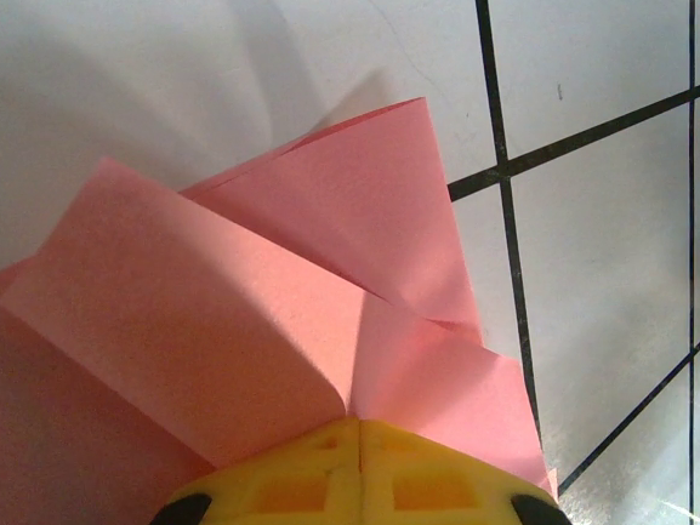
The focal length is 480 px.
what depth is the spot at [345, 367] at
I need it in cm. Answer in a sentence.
The camera is 8.5 centimeters from the spot at [345, 367].
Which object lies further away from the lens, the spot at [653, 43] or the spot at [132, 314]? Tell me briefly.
Probably the spot at [653, 43].
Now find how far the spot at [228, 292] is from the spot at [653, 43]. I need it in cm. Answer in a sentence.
The distance is about 14.6 centimeters.
